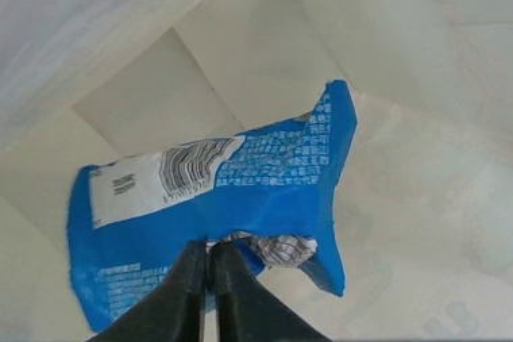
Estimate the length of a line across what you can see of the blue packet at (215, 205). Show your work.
Real span ~ 8.2 cm
Opposite edges: (67, 227), (335, 188)
Span in the image = sqrt((335 - 67)**2 + (227 - 188)**2) = 271 px
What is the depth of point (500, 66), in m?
0.172
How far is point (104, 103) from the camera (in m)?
0.291
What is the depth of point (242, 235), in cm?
14.2
